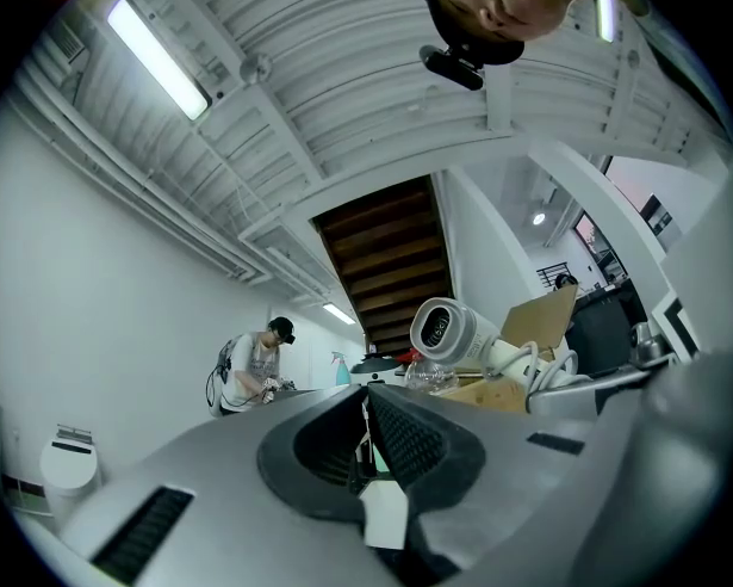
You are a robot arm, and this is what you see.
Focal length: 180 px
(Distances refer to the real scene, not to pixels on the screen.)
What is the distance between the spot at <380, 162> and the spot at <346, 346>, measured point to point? About 4.29 m.
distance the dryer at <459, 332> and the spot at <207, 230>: About 2.17 m.
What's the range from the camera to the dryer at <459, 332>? About 0.15 m.
